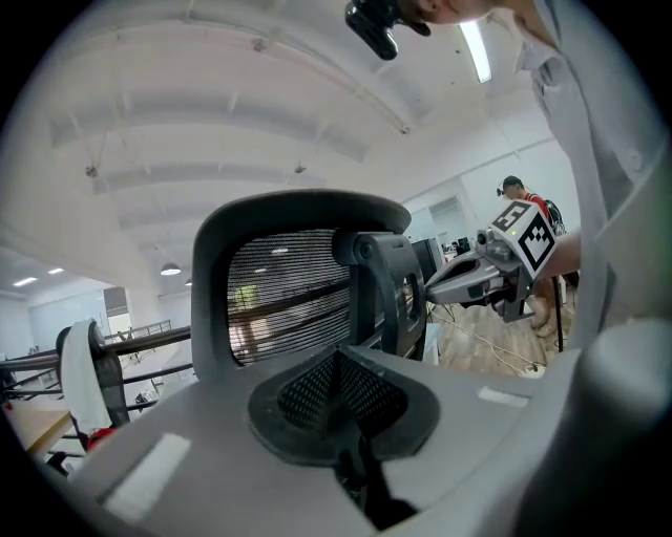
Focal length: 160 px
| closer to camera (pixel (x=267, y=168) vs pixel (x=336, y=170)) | pixel (x=267, y=168) |
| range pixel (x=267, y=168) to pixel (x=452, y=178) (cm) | 353 |
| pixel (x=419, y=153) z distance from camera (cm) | 251 |
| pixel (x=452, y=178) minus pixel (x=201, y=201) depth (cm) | -35 |
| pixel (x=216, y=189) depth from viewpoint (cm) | 261 |
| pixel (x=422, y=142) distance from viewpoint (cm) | 237 |
